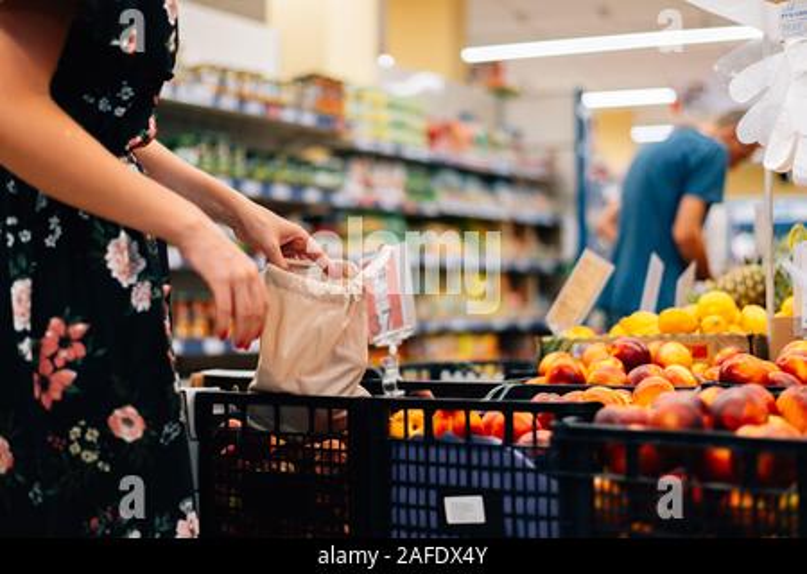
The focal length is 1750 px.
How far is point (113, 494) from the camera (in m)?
2.206
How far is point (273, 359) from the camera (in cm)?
245.9
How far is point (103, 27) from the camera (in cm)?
218.9
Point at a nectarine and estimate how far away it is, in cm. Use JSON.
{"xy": [676, 413], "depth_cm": 213.6}
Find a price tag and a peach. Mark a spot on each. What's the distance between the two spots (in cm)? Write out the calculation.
Price tag: at (390, 296), depth ≈ 291.3 cm
Peach: at (745, 370), depth ≈ 267.5 cm
Gap in the image plane ≈ 55.5 cm
Depth gap = 291.3 - 267.5 = 23.8 cm
Straight-line distance = √(gap in the image plane² + depth gap²) = √(55.5² + 23.8²) = 60.4 cm
